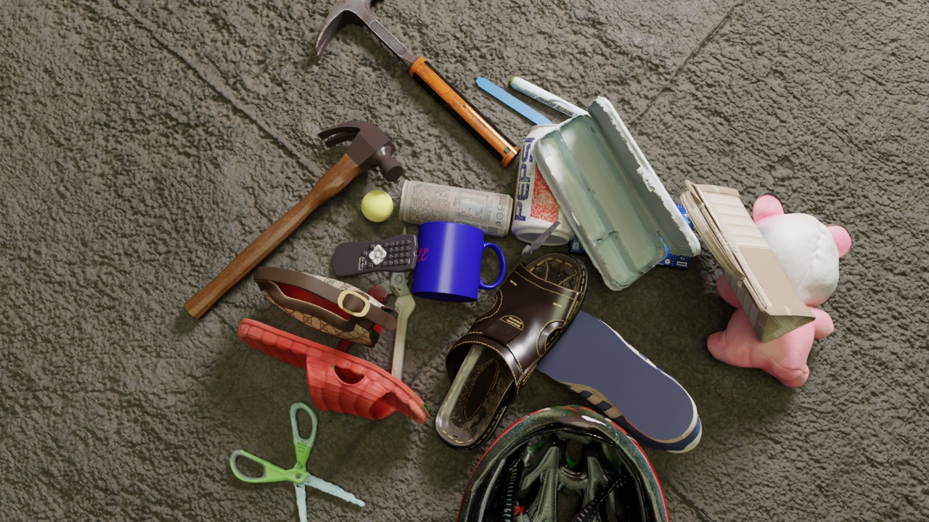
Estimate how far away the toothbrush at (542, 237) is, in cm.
75.7
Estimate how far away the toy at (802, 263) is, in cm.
79.8
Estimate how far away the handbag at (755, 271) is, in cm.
70.1
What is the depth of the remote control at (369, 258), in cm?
81.0
